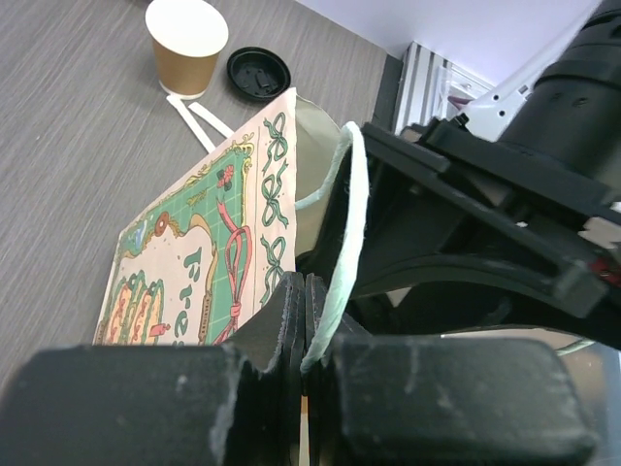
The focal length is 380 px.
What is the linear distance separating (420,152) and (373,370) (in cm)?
10.8

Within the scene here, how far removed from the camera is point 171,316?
0.705ft

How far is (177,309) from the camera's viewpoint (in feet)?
0.691

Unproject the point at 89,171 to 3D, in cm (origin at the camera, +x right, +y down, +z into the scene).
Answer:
(-24.6, -7.1, 41.9)

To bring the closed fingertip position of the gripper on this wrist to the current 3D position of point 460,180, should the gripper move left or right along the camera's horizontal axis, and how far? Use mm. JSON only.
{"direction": "right", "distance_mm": 55}

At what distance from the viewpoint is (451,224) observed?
116mm

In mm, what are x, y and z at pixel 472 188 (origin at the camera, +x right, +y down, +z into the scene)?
(58, -17, 137)

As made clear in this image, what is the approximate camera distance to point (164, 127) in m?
0.469

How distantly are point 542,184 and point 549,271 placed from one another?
0.039 meters

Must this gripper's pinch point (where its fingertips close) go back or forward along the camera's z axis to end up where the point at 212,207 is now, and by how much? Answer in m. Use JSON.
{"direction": "forward", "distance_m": 0.063}

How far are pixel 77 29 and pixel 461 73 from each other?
64.3cm

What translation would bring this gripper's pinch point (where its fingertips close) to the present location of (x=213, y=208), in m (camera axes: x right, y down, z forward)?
(-0.050, -0.033, 0.060)

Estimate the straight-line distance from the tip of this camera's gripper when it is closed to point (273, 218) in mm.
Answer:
31

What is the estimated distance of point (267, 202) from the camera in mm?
170

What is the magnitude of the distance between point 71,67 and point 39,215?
19.3 centimetres

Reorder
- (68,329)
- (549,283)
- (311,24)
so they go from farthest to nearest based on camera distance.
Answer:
(311,24) > (68,329) > (549,283)

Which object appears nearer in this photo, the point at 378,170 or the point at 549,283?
the point at 549,283

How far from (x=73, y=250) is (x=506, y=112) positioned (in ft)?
1.568

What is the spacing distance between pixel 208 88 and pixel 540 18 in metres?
0.557

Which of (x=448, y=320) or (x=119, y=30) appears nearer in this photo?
(x=448, y=320)

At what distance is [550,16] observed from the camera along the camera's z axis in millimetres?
618

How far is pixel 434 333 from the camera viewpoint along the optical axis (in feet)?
0.679

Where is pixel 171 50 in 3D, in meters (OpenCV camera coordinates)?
(-0.151, -0.198, 0.406)

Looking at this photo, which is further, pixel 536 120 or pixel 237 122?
pixel 237 122

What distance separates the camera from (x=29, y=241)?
1.228ft

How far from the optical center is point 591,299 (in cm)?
9.4

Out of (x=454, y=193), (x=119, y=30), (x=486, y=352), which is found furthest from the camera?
(x=119, y=30)
